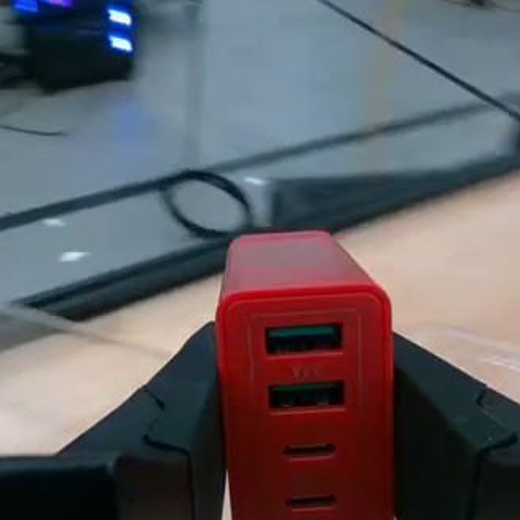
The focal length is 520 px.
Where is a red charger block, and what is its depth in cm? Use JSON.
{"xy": [302, 311], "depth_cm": 8.0}
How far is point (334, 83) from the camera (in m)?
2.52
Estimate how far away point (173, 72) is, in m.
2.43
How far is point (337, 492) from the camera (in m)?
0.08
